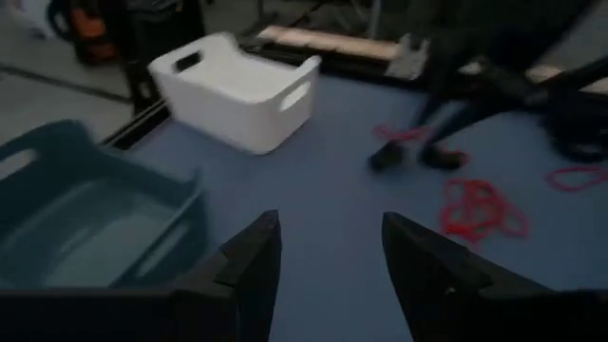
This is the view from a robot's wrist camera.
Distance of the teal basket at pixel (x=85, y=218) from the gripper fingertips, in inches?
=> 12.3 inches
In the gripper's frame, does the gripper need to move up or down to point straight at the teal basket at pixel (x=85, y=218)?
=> down
